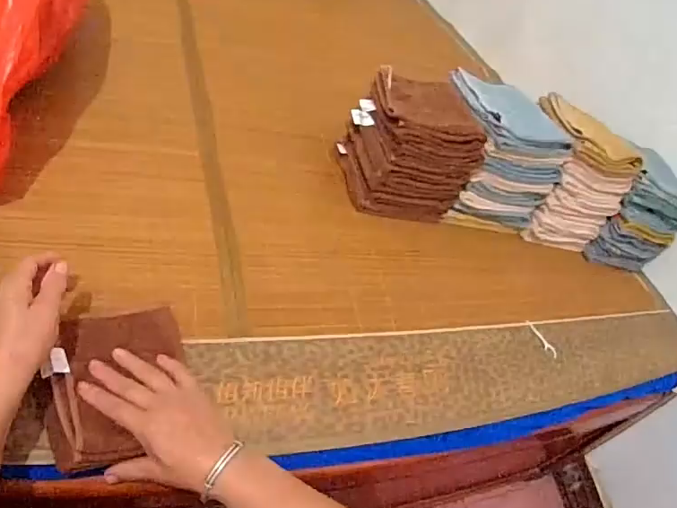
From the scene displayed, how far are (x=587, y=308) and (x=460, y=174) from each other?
31.6 cm

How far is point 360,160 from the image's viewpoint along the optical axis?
0.786m

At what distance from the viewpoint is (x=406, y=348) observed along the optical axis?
2.127ft

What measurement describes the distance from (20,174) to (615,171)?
0.884m

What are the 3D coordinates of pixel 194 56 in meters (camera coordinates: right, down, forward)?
(-0.243, -0.340, 0.880)

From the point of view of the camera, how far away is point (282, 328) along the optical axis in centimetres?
59.8

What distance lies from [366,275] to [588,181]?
44.4 centimetres

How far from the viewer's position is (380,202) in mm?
767

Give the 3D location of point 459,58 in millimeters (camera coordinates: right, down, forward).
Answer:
(341, -540, 1436)

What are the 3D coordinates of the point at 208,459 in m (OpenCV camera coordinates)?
(-0.103, 0.166, 0.413)

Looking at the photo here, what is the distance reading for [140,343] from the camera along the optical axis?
1.611 ft

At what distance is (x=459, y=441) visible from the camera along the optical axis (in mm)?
628

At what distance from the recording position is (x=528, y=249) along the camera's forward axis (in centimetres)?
88.0

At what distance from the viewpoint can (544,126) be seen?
817 millimetres

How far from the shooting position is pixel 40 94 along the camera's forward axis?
0.661 meters
